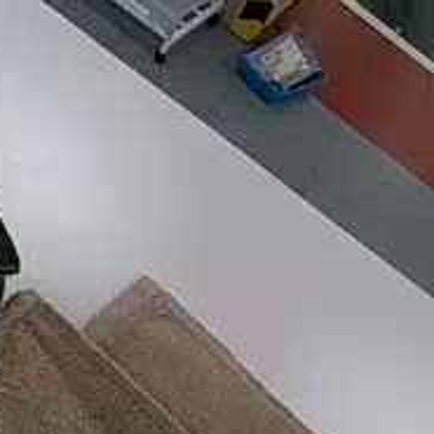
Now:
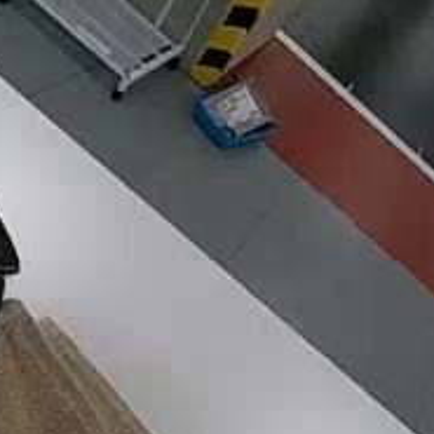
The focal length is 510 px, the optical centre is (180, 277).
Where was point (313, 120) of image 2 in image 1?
[361, 67]
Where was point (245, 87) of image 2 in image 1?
[289, 38]
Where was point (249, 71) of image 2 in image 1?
[293, 20]
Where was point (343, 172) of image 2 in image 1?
[396, 119]
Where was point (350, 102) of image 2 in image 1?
[399, 43]
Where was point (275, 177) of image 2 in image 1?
[326, 129]
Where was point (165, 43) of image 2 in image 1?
out of view
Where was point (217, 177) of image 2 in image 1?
[266, 133]
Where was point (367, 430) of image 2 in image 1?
out of view
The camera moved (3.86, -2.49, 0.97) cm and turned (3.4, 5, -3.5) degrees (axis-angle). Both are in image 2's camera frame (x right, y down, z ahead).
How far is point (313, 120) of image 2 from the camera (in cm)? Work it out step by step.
Match in image 1: (361, 67)
Lens distortion: small
With the camera's turn undone = (361, 67) rotated by (-3.4, -5, 3.5) degrees = (320, 116)
Disparity in x = 320 - 313 = 7 px, too small to triangulate
Depth by eye: about 236.1 cm
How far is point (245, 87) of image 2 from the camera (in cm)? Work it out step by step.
Match in image 1: (289, 38)
Lens distortion: small
With the camera's turn undone = (289, 38) rotated by (-3.4, -5, 3.5) degrees = (254, 83)
Disparity in x = 254 - 245 = 9 px, too small to triangulate
Depth by eye: about 188.9 cm
